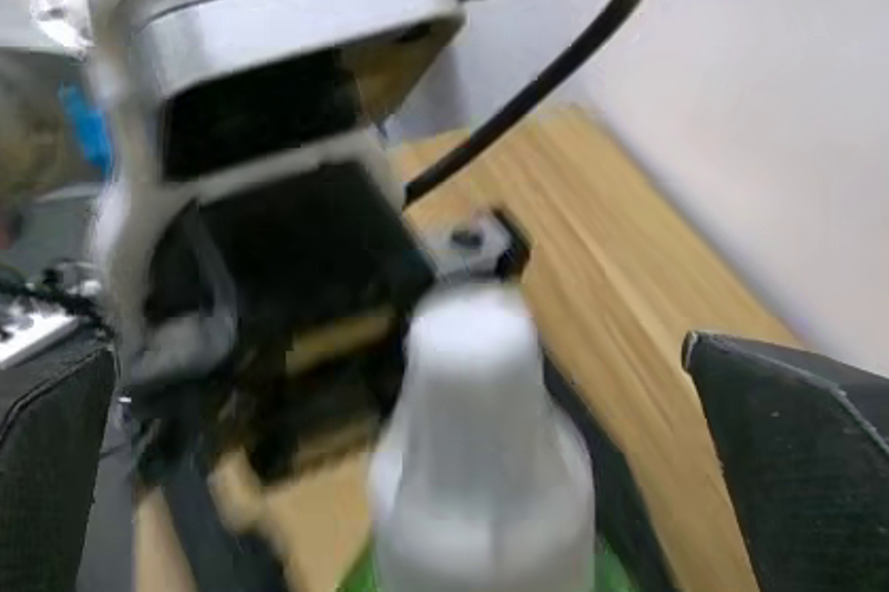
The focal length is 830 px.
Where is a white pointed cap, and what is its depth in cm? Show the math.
Pixel: (477, 478)
Edge pixels: (368, 486), (589, 465)
Apparent span = √((589 − 368)² + (486 − 465)²) = 222 px
Physical span ≈ 2.6 cm
Depth = focal length × physical span ÷ apparent span = 830 × 2.6 ÷ 222 = 9.7 cm
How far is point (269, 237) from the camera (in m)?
0.130
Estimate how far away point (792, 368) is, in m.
0.083
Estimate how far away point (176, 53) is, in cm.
9.7
